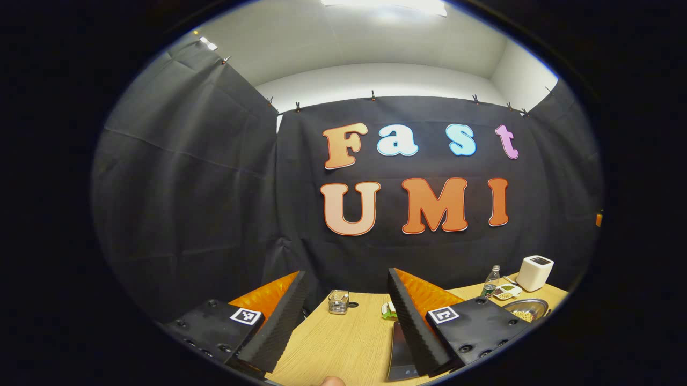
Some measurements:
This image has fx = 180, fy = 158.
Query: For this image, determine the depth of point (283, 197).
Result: about 91.7 cm
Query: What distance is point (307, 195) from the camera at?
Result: about 91.9 cm
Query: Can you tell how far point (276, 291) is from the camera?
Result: about 10.0 cm
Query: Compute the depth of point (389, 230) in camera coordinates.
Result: about 77.5 cm
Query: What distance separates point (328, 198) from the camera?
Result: about 86.8 cm
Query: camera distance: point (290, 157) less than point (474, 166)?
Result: no
